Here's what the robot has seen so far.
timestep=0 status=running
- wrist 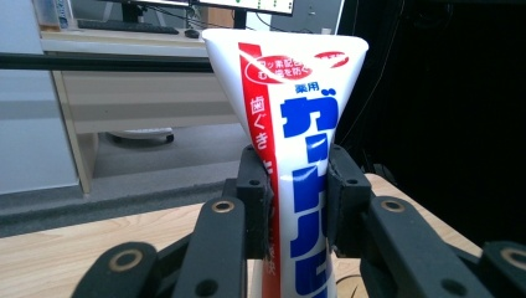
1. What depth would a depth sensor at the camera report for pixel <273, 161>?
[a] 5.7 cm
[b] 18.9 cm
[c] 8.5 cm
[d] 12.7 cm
c
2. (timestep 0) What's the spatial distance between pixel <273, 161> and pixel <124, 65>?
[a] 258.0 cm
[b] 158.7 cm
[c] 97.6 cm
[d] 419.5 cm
c
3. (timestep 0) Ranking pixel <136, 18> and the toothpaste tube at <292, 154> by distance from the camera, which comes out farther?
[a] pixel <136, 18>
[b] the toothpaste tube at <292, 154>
a
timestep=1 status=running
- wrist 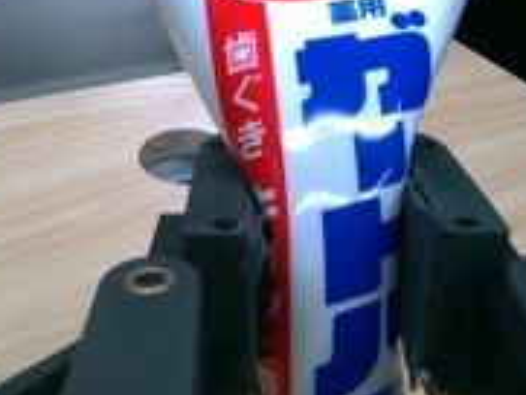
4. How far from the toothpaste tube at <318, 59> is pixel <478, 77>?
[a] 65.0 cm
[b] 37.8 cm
b
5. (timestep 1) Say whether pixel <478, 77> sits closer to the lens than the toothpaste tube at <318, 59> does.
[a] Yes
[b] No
b
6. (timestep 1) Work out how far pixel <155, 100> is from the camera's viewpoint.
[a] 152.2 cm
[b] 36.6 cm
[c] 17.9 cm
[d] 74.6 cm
b
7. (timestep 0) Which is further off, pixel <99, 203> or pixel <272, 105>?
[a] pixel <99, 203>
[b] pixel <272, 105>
a
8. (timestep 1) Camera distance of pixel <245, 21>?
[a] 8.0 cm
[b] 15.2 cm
a
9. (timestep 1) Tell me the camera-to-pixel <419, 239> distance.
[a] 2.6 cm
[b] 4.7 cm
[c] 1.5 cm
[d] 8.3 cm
d
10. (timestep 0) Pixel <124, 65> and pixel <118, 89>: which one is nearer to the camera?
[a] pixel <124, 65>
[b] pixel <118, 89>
a
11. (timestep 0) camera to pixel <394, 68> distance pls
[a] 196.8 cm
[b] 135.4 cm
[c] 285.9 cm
b
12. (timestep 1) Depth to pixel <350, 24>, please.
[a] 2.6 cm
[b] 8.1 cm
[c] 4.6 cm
b
